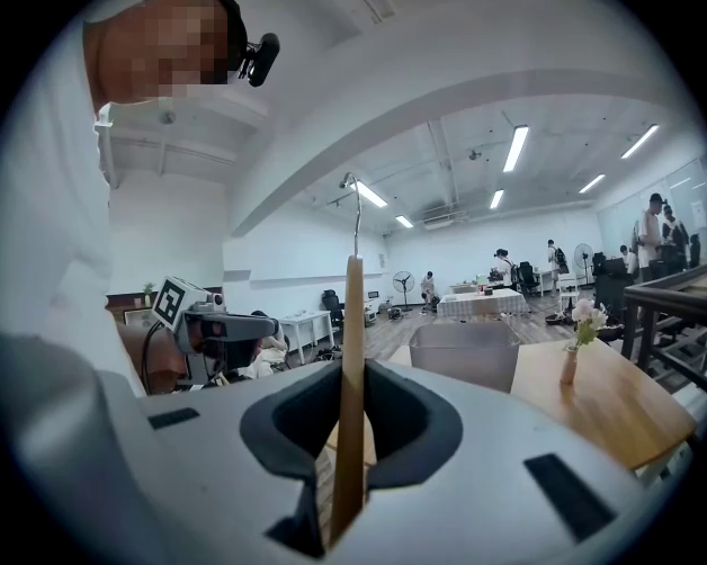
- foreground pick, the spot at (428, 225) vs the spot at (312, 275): The spot at (312, 275).
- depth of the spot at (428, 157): 2.6 meters.
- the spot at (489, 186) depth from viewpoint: 3.8 meters.
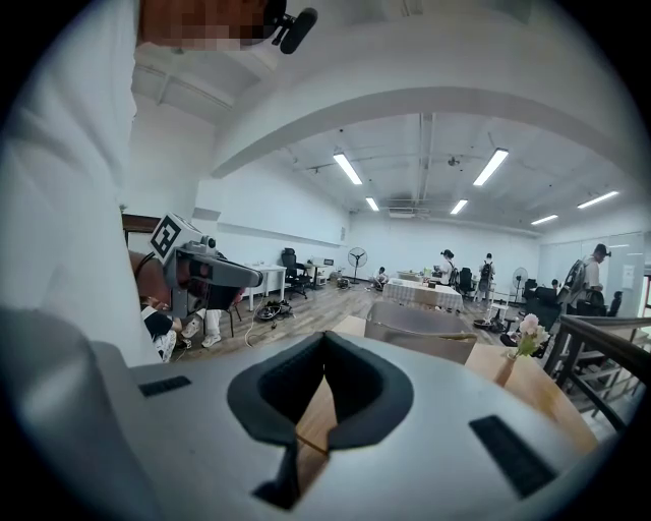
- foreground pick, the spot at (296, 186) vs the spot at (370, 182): The spot at (296, 186).
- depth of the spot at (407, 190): 4.3 meters.
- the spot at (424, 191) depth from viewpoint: 4.1 meters.
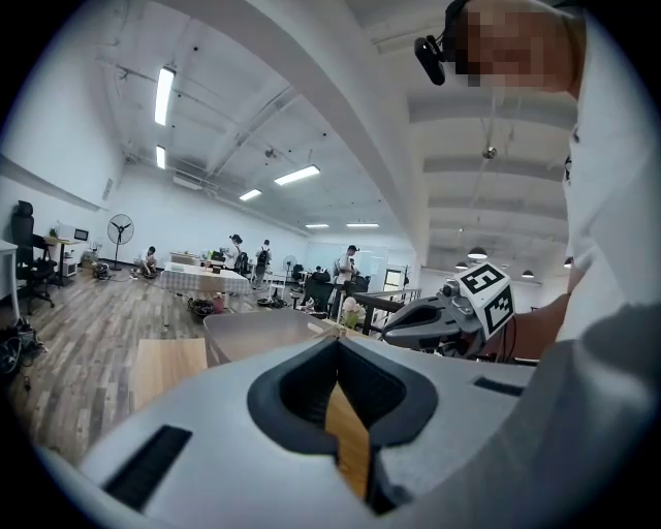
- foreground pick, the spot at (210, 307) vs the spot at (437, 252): The spot at (210, 307).
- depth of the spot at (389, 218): 5.7 meters.
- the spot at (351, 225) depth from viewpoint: 5.7 meters.
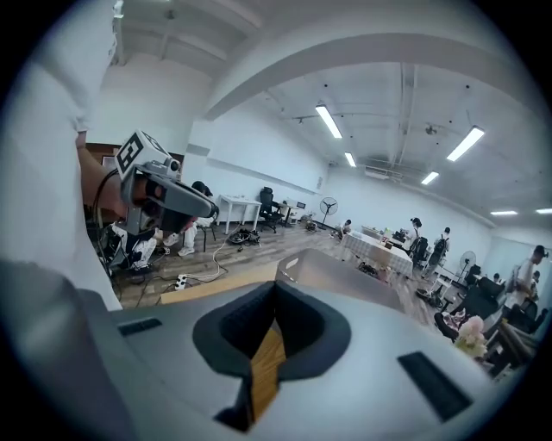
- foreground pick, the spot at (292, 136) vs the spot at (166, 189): The spot at (166, 189).
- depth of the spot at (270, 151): 3.2 meters.
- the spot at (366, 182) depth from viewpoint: 4.7 meters.
